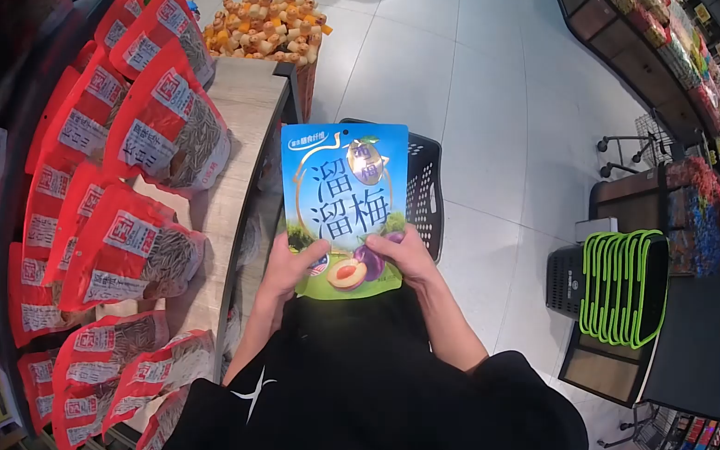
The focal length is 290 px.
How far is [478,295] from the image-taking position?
154.5 centimetres

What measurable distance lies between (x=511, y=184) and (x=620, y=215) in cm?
90.5

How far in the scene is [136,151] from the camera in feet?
1.033

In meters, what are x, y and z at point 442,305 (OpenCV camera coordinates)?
(0.122, 0.119, 0.400)

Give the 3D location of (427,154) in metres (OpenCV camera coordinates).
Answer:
(0.259, -0.274, 1.061)

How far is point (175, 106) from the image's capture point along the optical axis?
34.8 centimetres

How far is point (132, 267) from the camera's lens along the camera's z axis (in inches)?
12.91

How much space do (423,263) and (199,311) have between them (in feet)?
1.491

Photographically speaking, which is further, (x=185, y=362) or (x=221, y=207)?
(x=221, y=207)

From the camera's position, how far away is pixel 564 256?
1398 mm

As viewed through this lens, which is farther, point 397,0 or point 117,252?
point 397,0

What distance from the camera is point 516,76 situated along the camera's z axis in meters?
1.815

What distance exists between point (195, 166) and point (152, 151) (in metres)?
0.127

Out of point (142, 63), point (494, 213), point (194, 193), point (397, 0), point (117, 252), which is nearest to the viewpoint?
point (117, 252)

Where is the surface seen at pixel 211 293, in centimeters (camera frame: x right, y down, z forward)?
(-30.0, 13.8, 51.2)

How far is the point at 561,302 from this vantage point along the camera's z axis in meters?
1.373

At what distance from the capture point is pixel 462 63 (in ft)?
5.623

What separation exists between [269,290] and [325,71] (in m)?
1.590

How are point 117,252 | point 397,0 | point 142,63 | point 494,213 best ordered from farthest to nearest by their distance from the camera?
point 397,0 > point 494,213 > point 142,63 > point 117,252

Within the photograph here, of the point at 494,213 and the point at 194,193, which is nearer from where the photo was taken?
the point at 194,193

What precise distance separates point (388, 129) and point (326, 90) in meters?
1.341

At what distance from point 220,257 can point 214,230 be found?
0.185 feet

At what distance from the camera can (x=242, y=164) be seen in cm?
54.8
